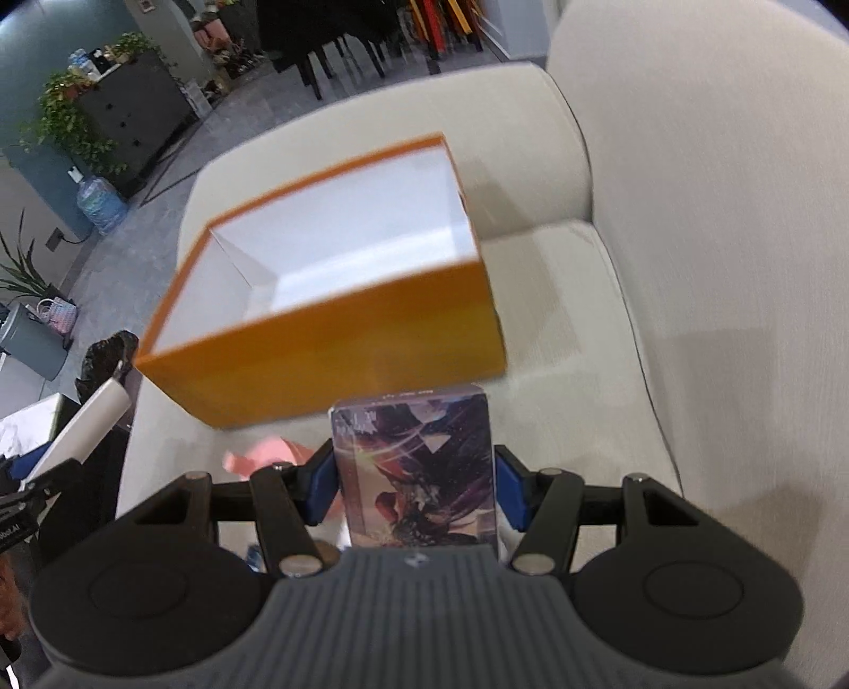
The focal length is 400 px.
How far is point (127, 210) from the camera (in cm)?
197.3
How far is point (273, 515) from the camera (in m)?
0.073
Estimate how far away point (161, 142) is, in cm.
217.9
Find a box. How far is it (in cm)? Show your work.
Position in the image: (414, 455)
Opposite edges: (341, 482), (493, 465)
Span in the image = √((493 - 341)² + (482 - 465)²) = 153 px
Real span ≈ 5.0 cm
Depth = focal length · real span / span in the image = 400 · 5.0 / 153 = 13.1 cm
